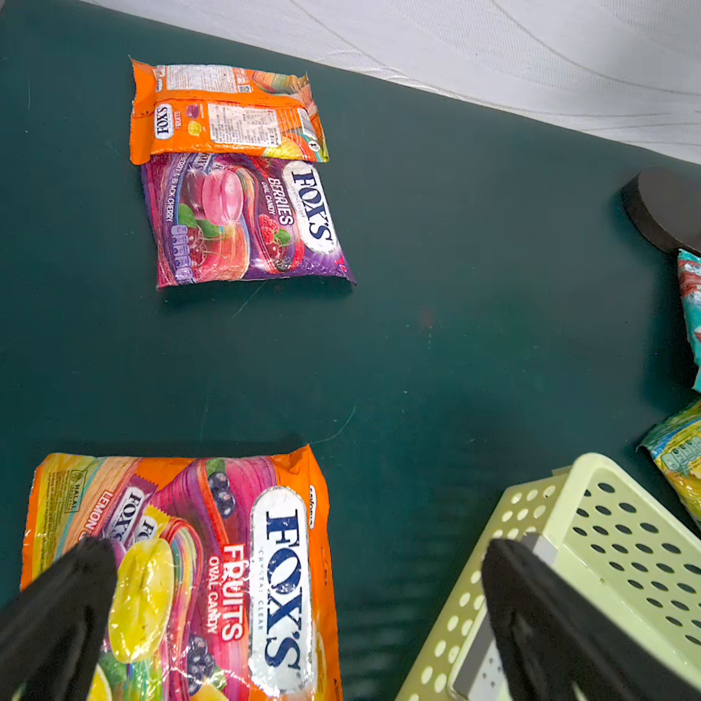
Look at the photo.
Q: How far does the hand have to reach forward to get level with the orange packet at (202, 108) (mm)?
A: 320 mm.
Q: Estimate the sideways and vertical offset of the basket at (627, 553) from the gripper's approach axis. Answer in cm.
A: Right by 21 cm / down by 13 cm.
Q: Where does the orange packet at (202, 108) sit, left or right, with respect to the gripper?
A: Left.
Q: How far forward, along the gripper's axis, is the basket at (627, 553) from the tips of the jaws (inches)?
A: 4 in.
